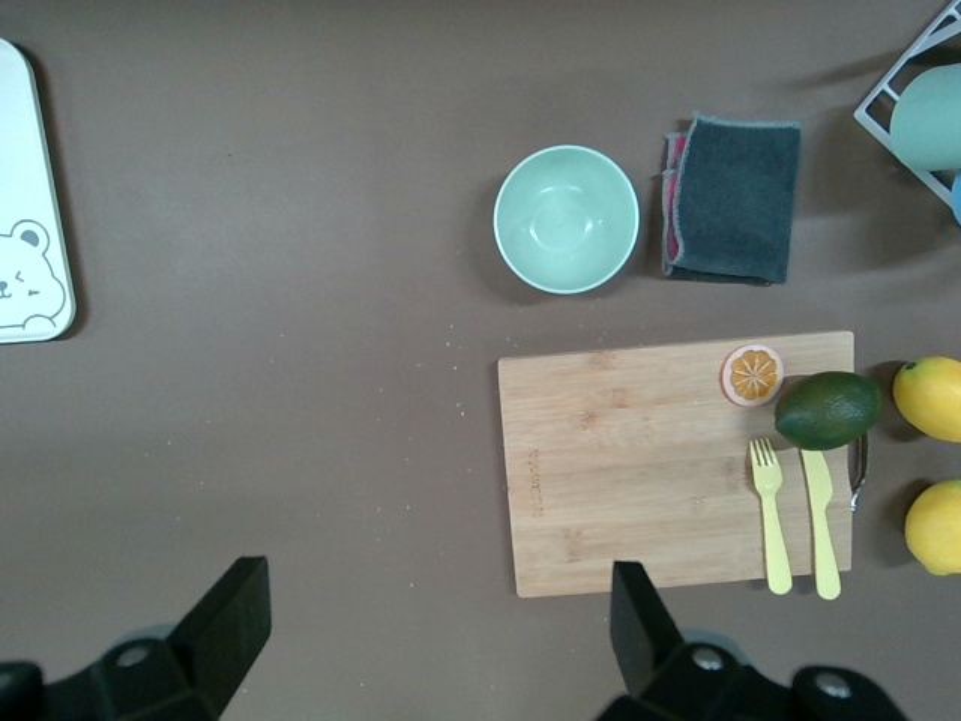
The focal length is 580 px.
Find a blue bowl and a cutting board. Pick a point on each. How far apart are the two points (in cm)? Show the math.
Blue bowl: pixel (565, 209), depth ≈ 51.0 cm
Cutting board: pixel (625, 442), depth ≈ 54.3 cm
Offset across the image ≈ 21.7 cm
Depth offset = 54.3 − 51.0 = 3.3 cm
Straight-line distance = √(offset across the image² + depth offset²) = √(21.7² + 3.3²) = 21.9 cm
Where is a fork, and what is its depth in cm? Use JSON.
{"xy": [766, 466], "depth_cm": 53.5}
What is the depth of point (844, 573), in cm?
57.1
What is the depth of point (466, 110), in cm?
51.3
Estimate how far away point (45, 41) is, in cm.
50.9
